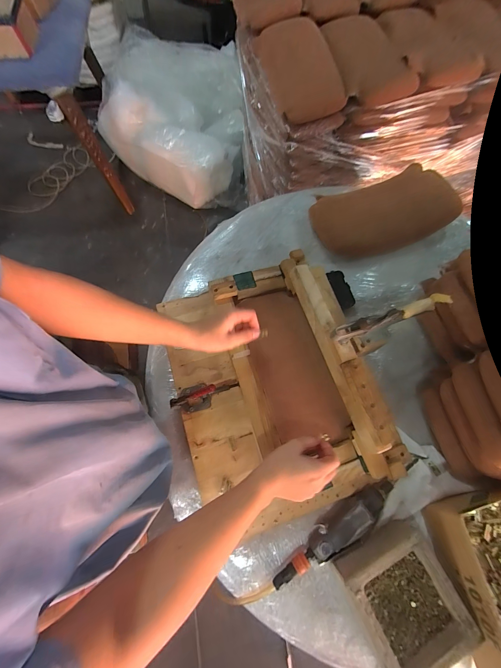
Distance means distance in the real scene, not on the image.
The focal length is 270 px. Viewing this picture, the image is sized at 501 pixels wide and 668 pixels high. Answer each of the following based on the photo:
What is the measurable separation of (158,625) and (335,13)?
1592 millimetres

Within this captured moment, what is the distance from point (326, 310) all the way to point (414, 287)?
33.7 cm

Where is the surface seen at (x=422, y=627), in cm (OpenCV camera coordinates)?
(29.9, 51.1, 46.9)

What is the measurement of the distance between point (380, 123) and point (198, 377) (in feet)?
3.21

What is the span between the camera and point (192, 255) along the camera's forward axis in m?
0.78

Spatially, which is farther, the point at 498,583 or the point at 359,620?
the point at 498,583

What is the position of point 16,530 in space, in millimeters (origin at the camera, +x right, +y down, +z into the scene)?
(-180, 152, 207)

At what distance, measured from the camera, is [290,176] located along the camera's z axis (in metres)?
0.99

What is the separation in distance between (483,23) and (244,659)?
232.7 centimetres

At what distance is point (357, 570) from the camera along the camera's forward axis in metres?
0.47

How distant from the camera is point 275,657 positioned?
1.04 m

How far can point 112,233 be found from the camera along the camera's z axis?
1.76 meters

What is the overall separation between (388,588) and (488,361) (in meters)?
0.45

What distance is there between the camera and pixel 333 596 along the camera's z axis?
49.7 cm

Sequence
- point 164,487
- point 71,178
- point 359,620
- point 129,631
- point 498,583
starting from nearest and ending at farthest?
point 129,631
point 164,487
point 359,620
point 498,583
point 71,178

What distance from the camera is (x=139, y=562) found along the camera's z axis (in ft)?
1.01

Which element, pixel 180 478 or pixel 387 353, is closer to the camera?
pixel 180 478

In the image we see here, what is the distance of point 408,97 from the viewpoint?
817 millimetres

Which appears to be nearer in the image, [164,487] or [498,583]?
[164,487]

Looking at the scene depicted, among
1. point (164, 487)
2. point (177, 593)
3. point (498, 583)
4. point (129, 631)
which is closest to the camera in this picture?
point (129, 631)

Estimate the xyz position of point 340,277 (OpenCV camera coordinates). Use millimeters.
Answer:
(243, -152, 722)

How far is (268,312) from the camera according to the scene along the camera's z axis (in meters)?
0.62

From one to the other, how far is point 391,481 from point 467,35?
1332 mm
